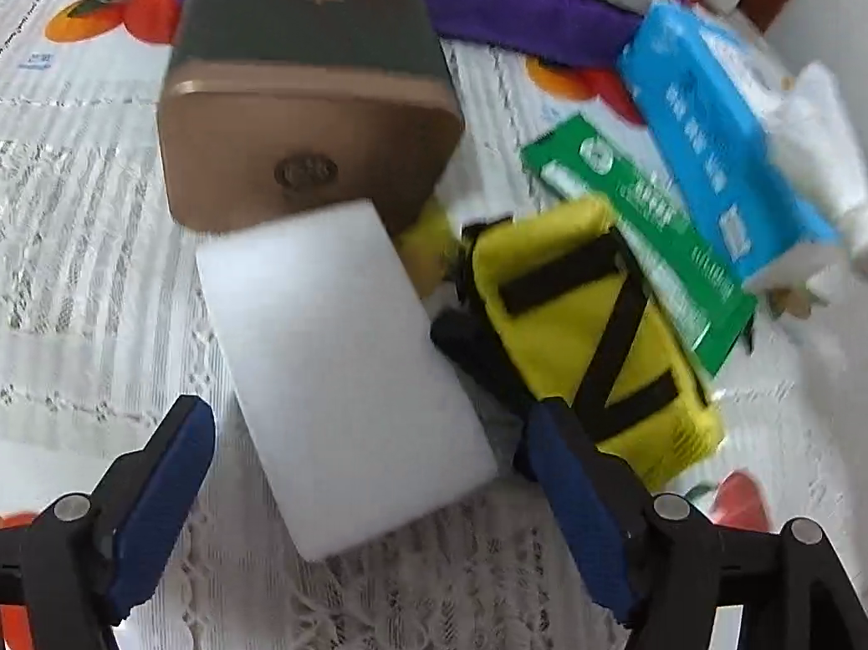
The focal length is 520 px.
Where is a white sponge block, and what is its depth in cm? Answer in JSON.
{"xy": [339, 375], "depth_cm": 11.6}
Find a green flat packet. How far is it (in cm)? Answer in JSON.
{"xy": [639, 224], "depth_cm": 19.6}
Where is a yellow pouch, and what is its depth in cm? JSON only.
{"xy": [597, 342], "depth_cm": 15.0}
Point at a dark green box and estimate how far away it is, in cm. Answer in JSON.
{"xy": [305, 81], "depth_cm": 11.7}
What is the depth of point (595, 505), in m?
0.075
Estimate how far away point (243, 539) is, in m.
0.117
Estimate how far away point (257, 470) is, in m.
0.128
